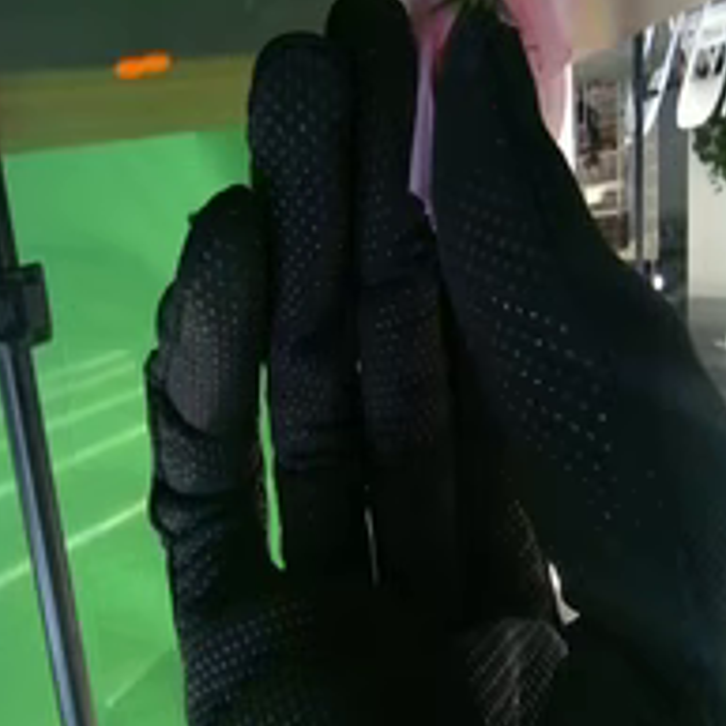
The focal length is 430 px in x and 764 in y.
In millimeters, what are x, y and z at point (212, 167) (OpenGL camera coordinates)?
(-380, 280, -1084)

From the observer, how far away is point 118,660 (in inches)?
42.18

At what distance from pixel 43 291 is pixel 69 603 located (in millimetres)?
125

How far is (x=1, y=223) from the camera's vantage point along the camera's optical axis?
0.912ft

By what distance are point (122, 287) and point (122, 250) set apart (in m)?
0.05

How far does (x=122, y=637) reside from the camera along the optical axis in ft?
3.53

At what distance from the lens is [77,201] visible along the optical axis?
969 millimetres

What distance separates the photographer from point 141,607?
109.4 cm

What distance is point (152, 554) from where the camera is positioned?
1102 mm

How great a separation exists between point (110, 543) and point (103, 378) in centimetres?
22.8

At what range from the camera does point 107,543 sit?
105.1 cm

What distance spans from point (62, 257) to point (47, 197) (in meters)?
0.08

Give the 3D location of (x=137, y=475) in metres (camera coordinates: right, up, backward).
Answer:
(-0.558, -0.157, -1.075)

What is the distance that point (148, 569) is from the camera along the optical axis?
3.605ft

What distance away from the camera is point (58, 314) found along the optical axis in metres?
0.97

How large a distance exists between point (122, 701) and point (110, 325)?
524mm

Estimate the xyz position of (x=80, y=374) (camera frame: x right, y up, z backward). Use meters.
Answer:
(-0.652, -0.014, -1.004)
